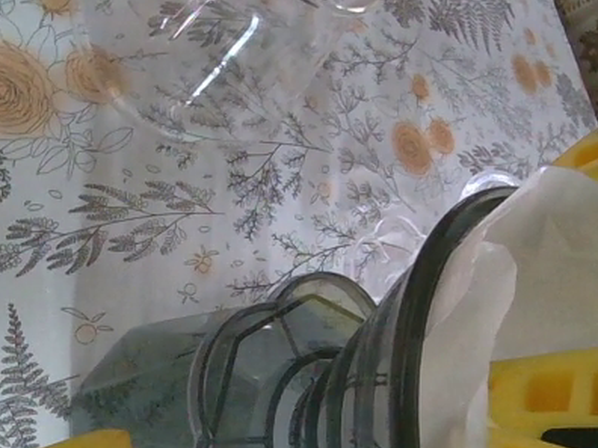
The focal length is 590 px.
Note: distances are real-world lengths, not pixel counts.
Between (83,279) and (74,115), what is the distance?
0.237 ft

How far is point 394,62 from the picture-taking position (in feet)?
1.383

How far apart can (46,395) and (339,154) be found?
214mm

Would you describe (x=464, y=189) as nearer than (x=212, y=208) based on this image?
No

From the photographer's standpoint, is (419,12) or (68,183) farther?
(419,12)

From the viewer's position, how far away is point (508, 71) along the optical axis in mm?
535

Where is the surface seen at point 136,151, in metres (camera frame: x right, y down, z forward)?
(-0.074, -0.033, 0.267)

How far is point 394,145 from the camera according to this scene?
1.298 ft

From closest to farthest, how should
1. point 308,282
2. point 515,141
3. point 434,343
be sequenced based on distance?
point 434,343
point 308,282
point 515,141

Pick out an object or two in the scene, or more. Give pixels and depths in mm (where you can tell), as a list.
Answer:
- clear glass vessel (215, 12)
- white coffee filter (547, 284): 136 mm

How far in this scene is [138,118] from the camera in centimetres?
27.2

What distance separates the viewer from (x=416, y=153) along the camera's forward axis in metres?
0.409

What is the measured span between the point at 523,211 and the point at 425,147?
311mm

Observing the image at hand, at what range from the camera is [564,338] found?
144 millimetres

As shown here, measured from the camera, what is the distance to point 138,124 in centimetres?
27.1

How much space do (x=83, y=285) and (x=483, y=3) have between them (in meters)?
0.456

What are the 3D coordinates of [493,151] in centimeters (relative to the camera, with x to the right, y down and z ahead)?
(15.6, -5.8, 47.9)

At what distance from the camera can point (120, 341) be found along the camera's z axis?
237 mm
